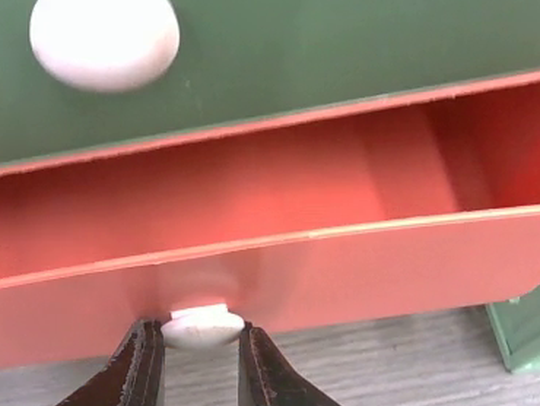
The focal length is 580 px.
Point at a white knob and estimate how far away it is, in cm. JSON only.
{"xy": [104, 34], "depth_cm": 8.1}
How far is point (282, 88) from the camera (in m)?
0.10
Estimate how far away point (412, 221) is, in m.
0.11
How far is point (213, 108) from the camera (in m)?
0.11
